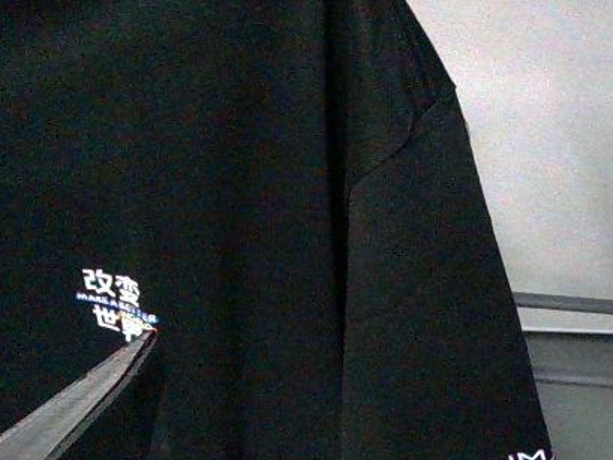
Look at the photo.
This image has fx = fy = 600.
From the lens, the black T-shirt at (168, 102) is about 241 millimeters away.
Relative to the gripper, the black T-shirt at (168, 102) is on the left.
